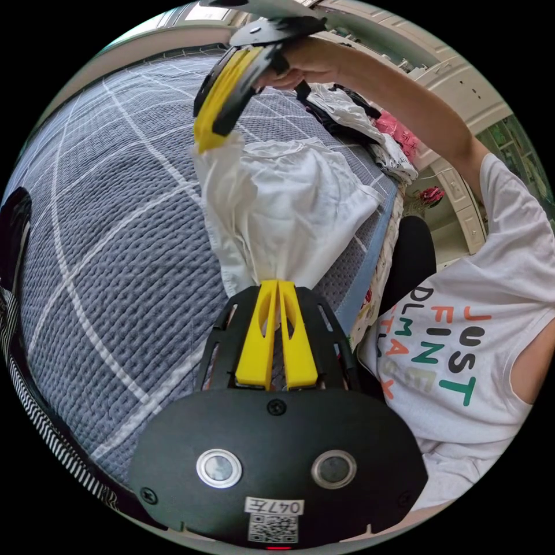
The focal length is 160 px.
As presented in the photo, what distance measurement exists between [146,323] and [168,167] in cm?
18.2

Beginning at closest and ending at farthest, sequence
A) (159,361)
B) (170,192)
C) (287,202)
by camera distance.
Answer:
(159,361) < (170,192) < (287,202)

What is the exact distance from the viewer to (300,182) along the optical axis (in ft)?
0.722

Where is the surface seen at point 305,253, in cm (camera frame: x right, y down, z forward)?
(3.0, -3.3, 19.0)

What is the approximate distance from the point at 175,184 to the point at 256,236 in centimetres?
11.7

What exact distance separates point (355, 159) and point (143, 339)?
60.3 centimetres

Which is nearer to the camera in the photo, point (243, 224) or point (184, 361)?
point (184, 361)

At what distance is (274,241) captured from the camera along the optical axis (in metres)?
0.180

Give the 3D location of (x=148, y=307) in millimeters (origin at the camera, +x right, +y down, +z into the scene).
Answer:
(-111, 22, 108)

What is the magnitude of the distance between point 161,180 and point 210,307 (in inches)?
6.35

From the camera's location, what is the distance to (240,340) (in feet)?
0.247

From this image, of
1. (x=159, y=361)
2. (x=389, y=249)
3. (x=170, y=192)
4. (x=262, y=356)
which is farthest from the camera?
(x=389, y=249)

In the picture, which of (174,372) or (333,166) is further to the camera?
(333,166)

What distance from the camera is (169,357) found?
108 mm

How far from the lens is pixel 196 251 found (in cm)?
13.8

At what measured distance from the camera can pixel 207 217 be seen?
5.59 inches

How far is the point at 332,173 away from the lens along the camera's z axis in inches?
10.91

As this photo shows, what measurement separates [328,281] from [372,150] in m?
0.639

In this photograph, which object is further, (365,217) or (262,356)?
(365,217)

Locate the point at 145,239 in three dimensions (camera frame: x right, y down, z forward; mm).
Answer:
(-127, -40, 118)

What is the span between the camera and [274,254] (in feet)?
0.592

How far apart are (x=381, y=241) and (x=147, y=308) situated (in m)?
0.387

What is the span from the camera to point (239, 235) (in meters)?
0.164
